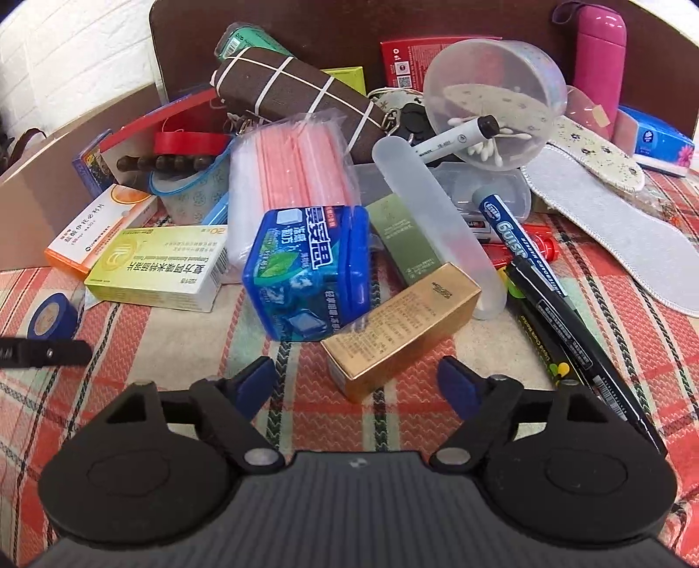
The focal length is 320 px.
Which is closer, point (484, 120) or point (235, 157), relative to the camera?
point (484, 120)

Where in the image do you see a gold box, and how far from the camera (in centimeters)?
[403, 328], 14.5 centimeters

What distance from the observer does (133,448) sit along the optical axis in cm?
4.9

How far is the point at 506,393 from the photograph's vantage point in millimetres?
82

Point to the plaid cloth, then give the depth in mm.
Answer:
(589, 314), 171 mm

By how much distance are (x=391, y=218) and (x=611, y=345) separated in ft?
0.528

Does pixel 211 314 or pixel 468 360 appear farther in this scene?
pixel 211 314

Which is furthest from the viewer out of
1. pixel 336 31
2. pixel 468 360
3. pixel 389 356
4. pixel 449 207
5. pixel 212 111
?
pixel 336 31

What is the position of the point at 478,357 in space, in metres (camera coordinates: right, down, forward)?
(0.064, 0.039, 0.162)

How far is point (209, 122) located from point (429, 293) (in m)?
0.281

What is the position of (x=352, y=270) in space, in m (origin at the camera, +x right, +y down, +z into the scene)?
(-0.002, -0.006, 0.139)

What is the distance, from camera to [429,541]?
0.036 metres

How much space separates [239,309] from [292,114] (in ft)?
0.486

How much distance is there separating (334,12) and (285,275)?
1.133ft

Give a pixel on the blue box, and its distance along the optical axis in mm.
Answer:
(306, 270), 138 mm

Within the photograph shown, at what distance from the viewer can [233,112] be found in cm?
23.1

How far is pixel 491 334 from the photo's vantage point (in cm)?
17.1

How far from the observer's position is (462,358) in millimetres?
163

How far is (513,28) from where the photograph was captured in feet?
0.893

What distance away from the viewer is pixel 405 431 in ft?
0.456
